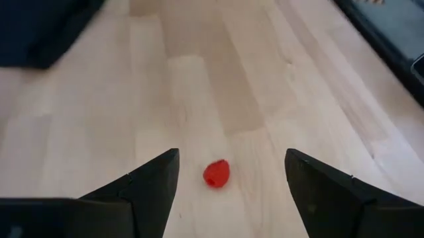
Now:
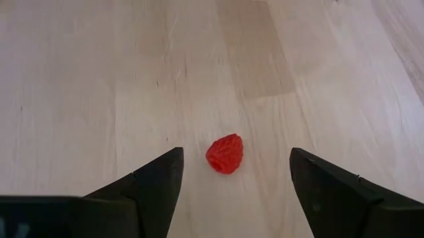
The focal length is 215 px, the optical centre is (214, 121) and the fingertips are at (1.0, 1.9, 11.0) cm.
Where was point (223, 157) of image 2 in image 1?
[215, 175]
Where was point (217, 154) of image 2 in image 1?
[210, 173]
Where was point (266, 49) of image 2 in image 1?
[243, 97]
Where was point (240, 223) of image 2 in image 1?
[230, 224]
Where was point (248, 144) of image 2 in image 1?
[233, 167]
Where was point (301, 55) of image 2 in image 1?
[268, 100]
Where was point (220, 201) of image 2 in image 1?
[214, 209]
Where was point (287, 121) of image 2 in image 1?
[261, 149]
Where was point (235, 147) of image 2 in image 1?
[223, 168]
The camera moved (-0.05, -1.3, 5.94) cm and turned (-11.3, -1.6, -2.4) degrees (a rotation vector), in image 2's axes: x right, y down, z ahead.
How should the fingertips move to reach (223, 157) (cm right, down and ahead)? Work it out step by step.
Same point in image 1: (215, 175)
Lens distortion: small
Without the rotation = (215, 175) rotated by (11.3, 1.6, 2.4) degrees = (220, 132)
Parallax in y = 132 - 157 = -25 px
Pixels from centre = 132 - 121 = 11 px
Depth = (focal length × move down - pixels from centre × move ahead) / parallax = (215 × (-1.3) - 11 × 5.94) / (-25) = (-279.5 - 65.34) / (-25) = -344.84 / (-25) = 13.8 cm
Right of the camera = (x - centre x) × depth / focal length = (223 - 214) × 13.8 / 215 = 0.6 cm
Down from the camera = (y - centre y) × depth / focal length = (157 - 121) × 13.8 / 215 = 2.3 cm
Offset = (right, down, depth) - fingertips = (0.6, 2.3, 13.8) - (1.0, 1.9, 11.0) = (-0.4, 0.4, 2.8) cm
Between the fingers? no
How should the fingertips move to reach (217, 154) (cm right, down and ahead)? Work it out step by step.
Same point in image 1: (210, 173)
Lens distortion: small
Without the rotation = (210, 173) rotated by (11.3, 1.6, 2.4) degrees = (215, 130)
Parallax in y = 130 - 154 = -24 px
Pixels from centre = 130 - 121 = 9 px
Depth = (focal length × move down - pixels from centre × move ahead) / parallax = (215 × (-1.3) - 9 × 5.94) / (-24) = (-279.5 - 53.46) / (-24) = -332.96 / (-24) = 13.9 cm
Right of the camera = (x - centre x) × depth / focal length = (217 - 214) × 13.9 / 215 = 0.2 cm
Down from the camera = (y - centre y) × depth / focal length = (154 - 121) × 13.9 / 215 = 2.1 cm
Offset = (right, down, depth) - fingertips = (0.2, 2.1, 13.9) - (1.0, 1.9, 11.0) = (-0.8, 0.2, 2.9) cm
Between the fingers? no
